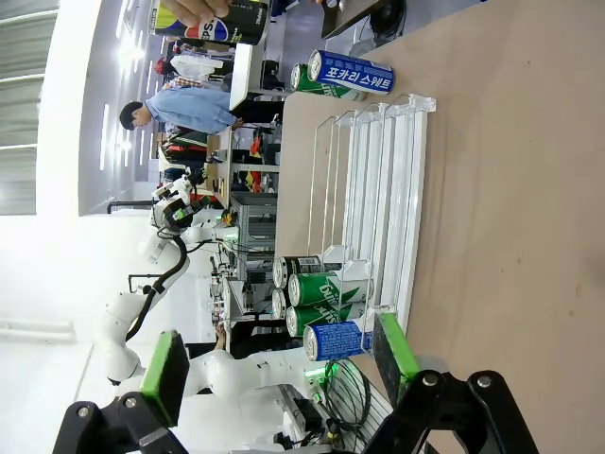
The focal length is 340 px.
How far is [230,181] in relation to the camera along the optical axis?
235.4cm

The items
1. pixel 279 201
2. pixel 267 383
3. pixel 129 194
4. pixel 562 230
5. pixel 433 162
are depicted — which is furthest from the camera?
pixel 129 194

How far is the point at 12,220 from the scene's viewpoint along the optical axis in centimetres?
316.3

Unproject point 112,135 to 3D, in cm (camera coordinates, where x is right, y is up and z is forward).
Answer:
(-290.4, 149.4, 455.5)

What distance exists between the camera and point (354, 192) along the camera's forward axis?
2.054ft

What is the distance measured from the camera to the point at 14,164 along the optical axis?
3119 mm

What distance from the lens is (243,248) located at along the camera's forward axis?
8.567 feet

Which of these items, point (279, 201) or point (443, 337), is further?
point (279, 201)

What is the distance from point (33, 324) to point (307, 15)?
4953mm

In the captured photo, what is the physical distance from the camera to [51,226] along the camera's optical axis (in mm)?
3372

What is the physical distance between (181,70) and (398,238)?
382.2cm

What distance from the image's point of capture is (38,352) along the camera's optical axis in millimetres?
3171

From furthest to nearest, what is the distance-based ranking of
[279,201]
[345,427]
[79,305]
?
[79,305], [279,201], [345,427]

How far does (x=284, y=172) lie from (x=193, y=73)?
3.201m

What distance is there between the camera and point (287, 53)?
3.800 m

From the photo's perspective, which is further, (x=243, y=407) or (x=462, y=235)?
(x=243, y=407)

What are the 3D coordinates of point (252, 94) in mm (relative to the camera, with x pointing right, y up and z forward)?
(-300, 823, 1906)

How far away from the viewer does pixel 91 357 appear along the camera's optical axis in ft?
11.043

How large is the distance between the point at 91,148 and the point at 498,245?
15.466 feet

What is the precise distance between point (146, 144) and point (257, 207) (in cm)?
481.9

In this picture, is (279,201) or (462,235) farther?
(279,201)

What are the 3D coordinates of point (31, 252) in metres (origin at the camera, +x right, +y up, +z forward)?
(-3.338, -0.222, 3.294)

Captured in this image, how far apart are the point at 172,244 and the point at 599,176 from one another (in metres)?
1.087
